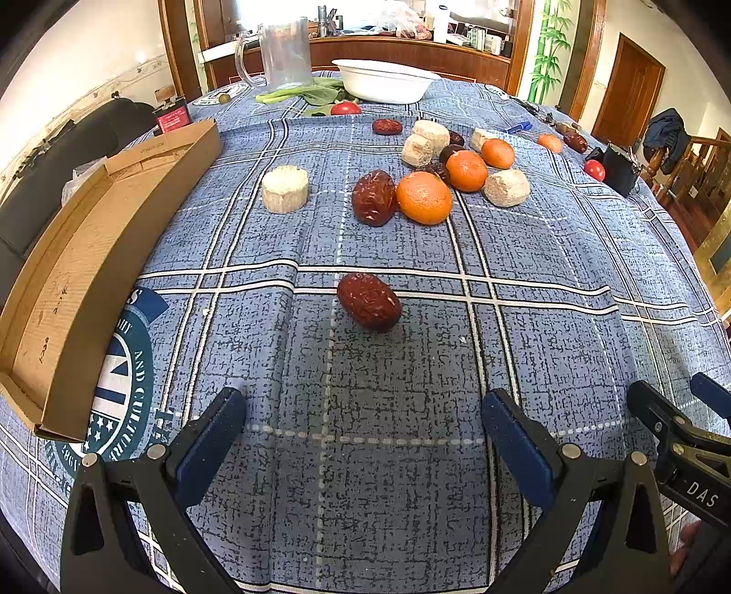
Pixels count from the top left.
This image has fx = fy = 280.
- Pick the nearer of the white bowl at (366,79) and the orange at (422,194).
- The orange is nearer the lens.
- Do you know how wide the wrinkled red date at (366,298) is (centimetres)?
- I'd estimate 2.1 cm.
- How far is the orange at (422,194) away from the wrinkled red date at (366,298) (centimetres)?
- Just about 7.6 cm.
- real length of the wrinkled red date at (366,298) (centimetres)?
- About 3.2 cm.
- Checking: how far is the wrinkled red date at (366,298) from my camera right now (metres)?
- Roughly 0.121 m from the viewpoint.
